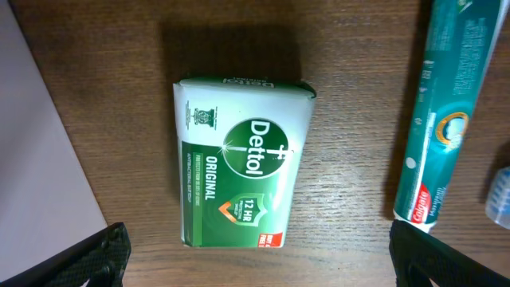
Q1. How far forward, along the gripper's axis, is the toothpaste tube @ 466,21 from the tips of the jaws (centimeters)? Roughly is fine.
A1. 4

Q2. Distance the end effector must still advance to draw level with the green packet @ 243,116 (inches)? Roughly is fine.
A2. 1

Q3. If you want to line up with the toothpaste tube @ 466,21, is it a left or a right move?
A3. right

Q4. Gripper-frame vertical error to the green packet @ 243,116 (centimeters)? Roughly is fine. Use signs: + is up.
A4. 4

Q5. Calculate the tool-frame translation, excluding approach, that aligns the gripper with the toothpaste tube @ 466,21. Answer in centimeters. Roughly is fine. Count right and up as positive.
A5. 8, 7

